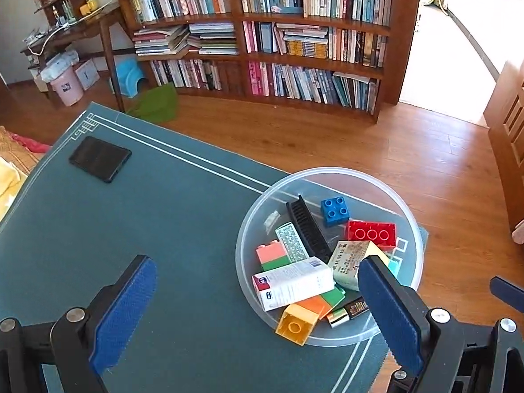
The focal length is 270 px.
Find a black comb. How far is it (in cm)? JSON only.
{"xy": [310, 234], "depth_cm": 32.1}
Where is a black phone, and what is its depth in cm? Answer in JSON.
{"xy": [100, 158], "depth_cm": 48.0}
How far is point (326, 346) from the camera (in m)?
0.241
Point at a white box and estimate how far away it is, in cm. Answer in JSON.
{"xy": [295, 282], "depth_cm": 24.7}
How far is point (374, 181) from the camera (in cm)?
33.5
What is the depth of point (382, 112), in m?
1.498
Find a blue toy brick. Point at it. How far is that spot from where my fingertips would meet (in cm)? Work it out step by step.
Where the fingertips would meet: at (254, 254), depth ≈ 13.1 cm
Blue toy brick: at (335, 210), depth ≈ 33.7 cm
Ahead = object depth - fingertip depth = 33.7 - 13.1 = 20.6 cm
Right of the fingertips ≈ 10.2 cm
Down from the fingertips ≈ -0.1 cm
Total distance = √(ahead² + right² + down²) = √(20.6² + 10.2² + (-0.1)²) = 23.0 cm
